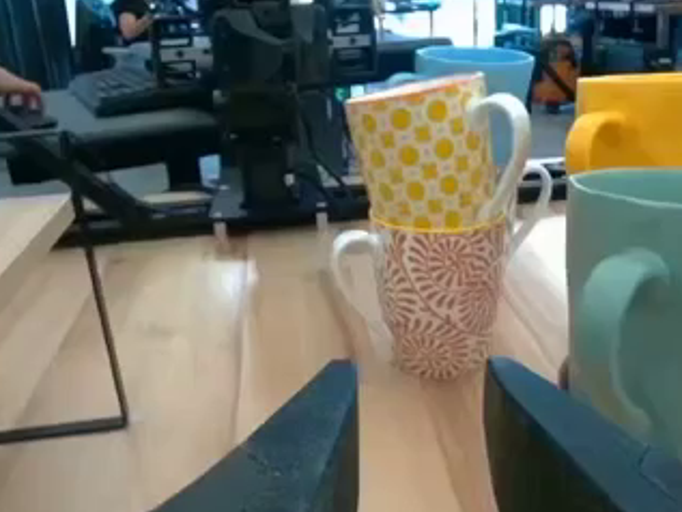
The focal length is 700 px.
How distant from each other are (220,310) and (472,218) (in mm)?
249

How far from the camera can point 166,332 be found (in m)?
0.546

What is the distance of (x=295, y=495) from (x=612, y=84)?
12.89 inches

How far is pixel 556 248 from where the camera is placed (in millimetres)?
657

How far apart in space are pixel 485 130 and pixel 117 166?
2.577 ft

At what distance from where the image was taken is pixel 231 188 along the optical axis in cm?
81.3

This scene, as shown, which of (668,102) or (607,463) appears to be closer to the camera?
(607,463)

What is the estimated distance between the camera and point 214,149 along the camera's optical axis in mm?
1082

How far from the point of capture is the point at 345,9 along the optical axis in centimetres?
59.9

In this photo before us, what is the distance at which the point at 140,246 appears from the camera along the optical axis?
74.4cm

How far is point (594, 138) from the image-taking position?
33.2 centimetres

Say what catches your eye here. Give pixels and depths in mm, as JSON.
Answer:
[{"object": "patterned white mug", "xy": [433, 293], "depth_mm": 426}]

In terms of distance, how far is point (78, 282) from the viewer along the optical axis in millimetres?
656

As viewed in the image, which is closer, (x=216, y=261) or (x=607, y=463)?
(x=607, y=463)

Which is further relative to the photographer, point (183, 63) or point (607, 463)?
point (183, 63)

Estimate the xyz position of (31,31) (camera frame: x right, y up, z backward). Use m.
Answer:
(-1.656, 1.203, -3.825)

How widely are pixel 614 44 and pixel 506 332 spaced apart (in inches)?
194.68

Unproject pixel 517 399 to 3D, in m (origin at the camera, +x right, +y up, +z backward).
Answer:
(0.022, -0.018, -0.088)
